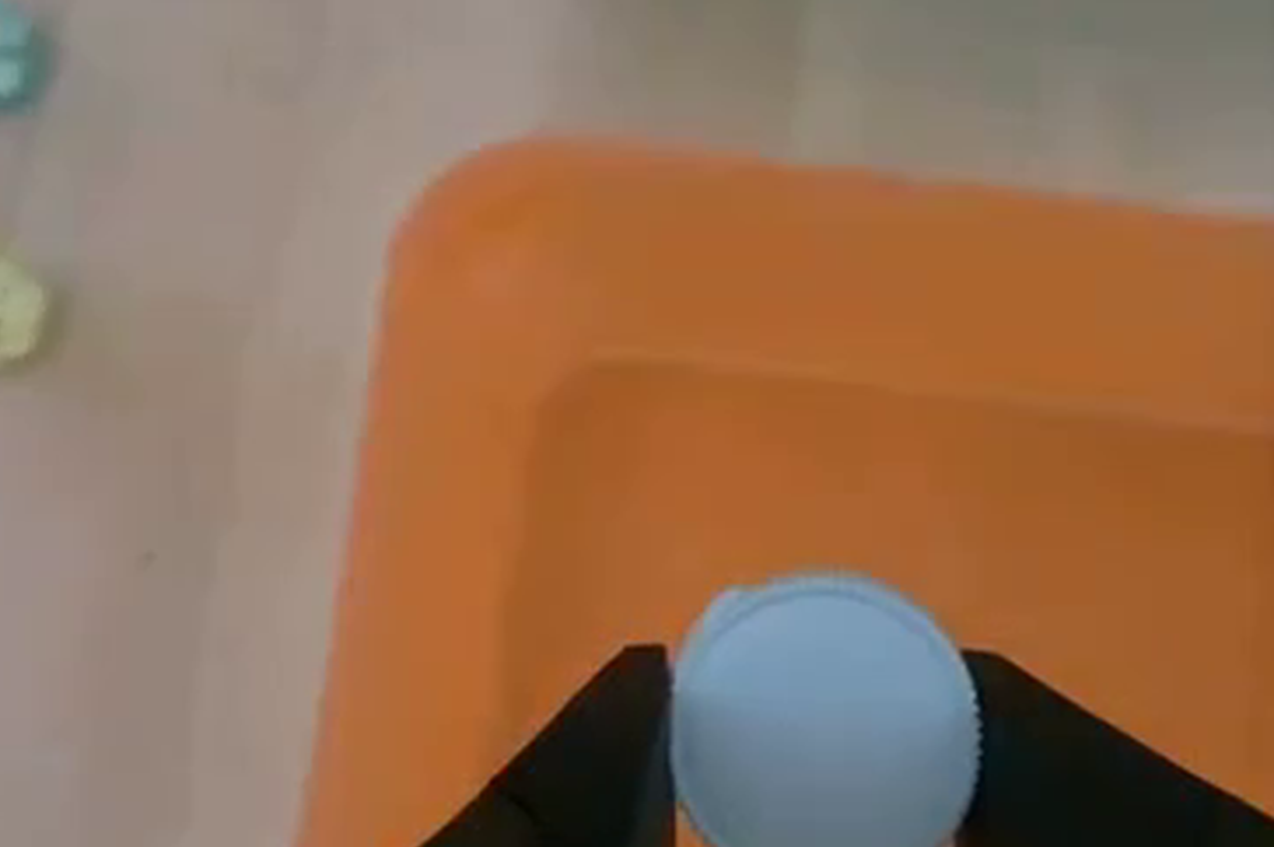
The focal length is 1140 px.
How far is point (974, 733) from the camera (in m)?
0.092
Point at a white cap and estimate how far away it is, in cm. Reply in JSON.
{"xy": [824, 687], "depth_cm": 9.1}
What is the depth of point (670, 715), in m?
0.092
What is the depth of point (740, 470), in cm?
21.0
